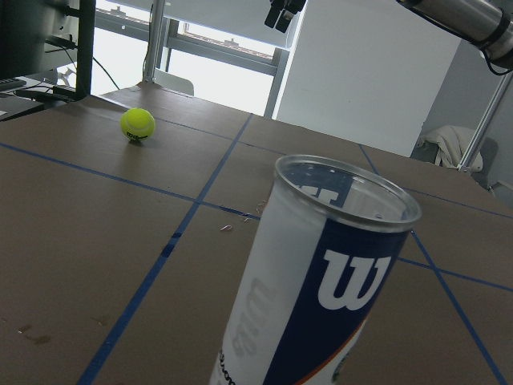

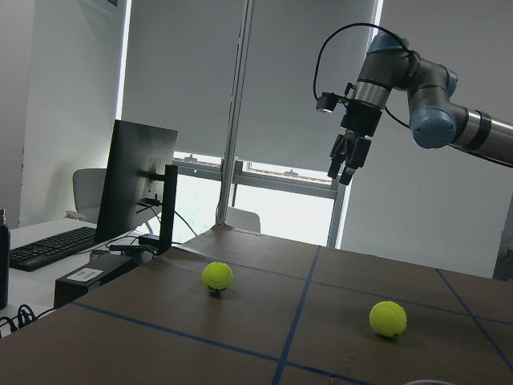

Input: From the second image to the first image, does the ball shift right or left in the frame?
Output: Left.
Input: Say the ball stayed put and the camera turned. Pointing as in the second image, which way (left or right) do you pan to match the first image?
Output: Right.
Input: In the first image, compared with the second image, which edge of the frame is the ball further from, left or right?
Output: Right.
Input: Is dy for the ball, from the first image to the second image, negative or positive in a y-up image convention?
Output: Negative.
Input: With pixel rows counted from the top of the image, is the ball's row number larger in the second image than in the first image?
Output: Yes.
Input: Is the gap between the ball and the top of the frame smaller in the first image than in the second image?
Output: Yes.
